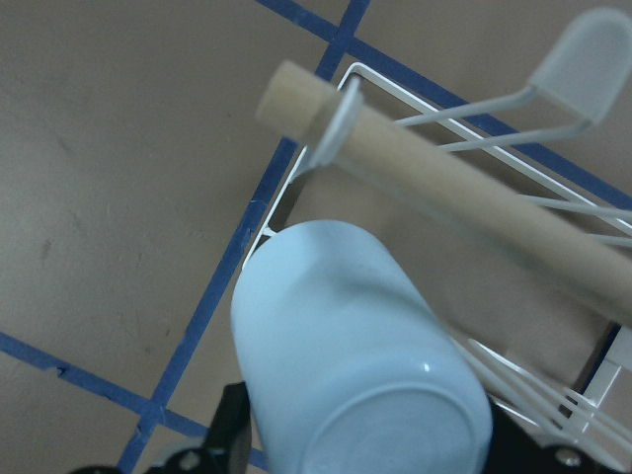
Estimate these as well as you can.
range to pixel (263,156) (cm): 26.0
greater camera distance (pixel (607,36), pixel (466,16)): pixel (466,16)
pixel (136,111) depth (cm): 25.3
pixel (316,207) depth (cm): 26.4
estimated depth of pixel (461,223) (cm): 9.4
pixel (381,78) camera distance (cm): 25.8
